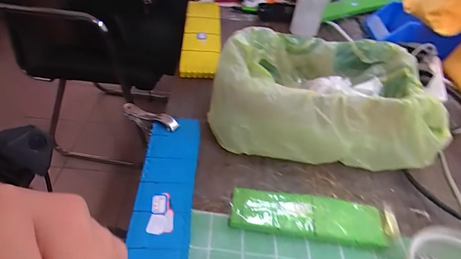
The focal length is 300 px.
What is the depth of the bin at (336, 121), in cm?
44.0
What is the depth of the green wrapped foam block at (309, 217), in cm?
36.9
